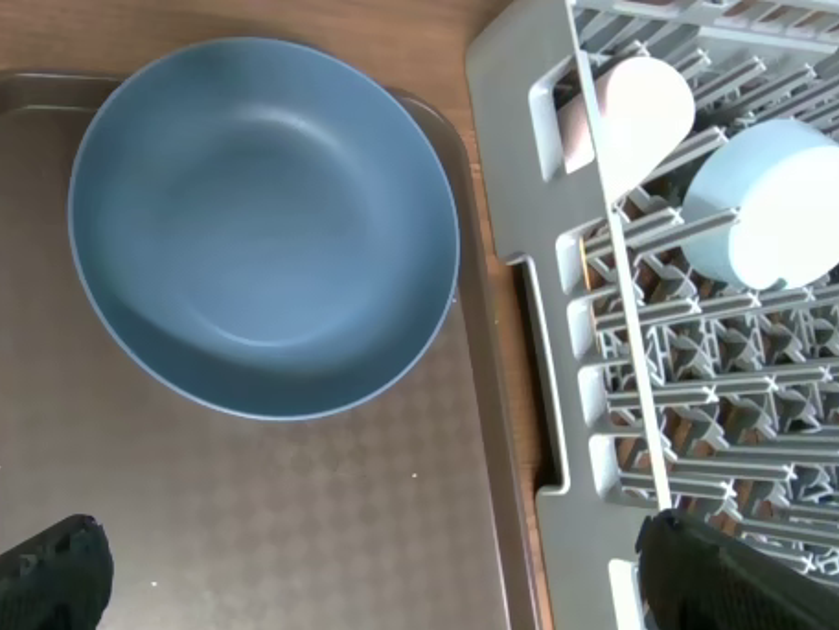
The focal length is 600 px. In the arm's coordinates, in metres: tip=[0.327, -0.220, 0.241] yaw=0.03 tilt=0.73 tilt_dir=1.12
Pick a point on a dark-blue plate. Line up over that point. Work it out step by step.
Dark-blue plate: at (265, 221)
Spot straight below the gripper: (189, 469)
Gap right in the picture ≈ 0.033 m
Gap up in the picture ≈ 0.142 m
Picture right, in the arm's axes = (cos(yaw), sin(yaw)) = (cos(0.03), sin(0.03)) = (1.000, 0.030)
Picture up, in the arm's axes = (-sin(yaw), cos(yaw)) = (-0.030, 1.000)
Move = gap right × picture right + gap up × picture up = 0.033 × (1.000, 0.030) + 0.142 × (-0.030, 1.000) = (0.029, 0.143) m
New position = tip + move = (0.327, -0.220) + (0.029, 0.143) = (0.356, -0.077) m
Length of the move = √(0.029² + 0.143²) = 0.146 m
Lined up already (within 0.02 m)? 0.146 ≥ 0.02, so no
